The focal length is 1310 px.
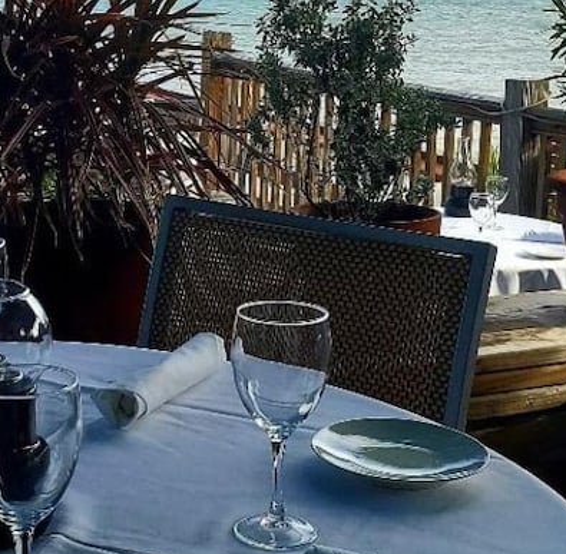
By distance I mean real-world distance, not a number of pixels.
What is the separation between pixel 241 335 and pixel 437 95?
3.81 metres

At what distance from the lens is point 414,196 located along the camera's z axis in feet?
11.4

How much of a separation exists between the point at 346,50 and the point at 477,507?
198 centimetres

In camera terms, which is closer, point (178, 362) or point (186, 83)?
point (178, 362)

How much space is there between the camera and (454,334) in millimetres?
1933

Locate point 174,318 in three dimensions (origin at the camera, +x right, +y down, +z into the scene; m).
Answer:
(-0.18, 0.07, 2.20)

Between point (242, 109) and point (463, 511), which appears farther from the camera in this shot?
point (242, 109)

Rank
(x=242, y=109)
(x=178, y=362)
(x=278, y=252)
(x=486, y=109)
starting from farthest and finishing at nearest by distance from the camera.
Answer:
(x=242, y=109) → (x=486, y=109) → (x=278, y=252) → (x=178, y=362)

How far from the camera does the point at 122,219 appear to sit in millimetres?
3008

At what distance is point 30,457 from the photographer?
94 centimetres

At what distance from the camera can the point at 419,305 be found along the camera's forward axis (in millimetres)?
1966

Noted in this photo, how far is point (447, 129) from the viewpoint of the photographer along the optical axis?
5.11 metres

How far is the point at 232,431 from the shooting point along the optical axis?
1510 millimetres

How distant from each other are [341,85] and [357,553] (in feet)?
6.83

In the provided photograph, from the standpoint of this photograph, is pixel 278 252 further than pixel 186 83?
No

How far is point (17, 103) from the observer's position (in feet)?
9.55

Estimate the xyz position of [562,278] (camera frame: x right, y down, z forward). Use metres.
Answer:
(0.76, 0.00, 3.72)

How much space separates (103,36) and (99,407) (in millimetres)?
1619

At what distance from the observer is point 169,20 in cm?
297

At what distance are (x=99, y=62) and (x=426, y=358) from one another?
51.5 inches

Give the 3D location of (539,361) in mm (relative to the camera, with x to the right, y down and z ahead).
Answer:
(534, 174, 2861)

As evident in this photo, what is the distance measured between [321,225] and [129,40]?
42.5 inches

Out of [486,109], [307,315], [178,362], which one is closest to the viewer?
[307,315]
